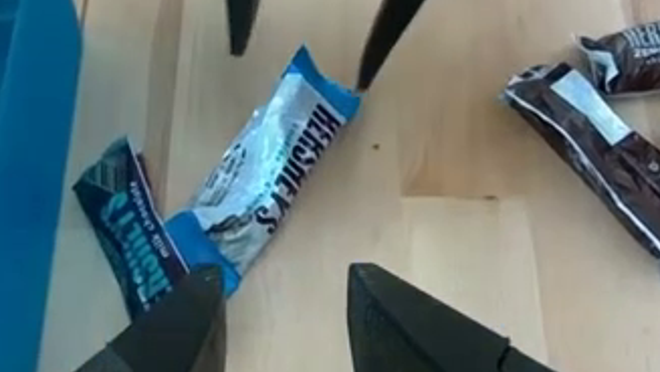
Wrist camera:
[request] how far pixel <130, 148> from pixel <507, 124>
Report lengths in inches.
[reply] The vector from pixel <130, 148> to pixel <507, 124> has a length of 5.5 inches.
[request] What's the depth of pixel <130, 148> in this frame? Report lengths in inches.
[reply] The estimated depth of pixel <130, 148> from the camera is 9.0 inches.
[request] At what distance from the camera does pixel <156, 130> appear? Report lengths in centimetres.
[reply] The distance between the lens and pixel <156, 130> is 25.3 centimetres.
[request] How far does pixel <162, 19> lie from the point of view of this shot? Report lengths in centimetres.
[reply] The depth of pixel <162, 19> is 27.3 centimetres.
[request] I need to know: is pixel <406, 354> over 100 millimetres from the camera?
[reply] no
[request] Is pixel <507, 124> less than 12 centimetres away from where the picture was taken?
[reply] no
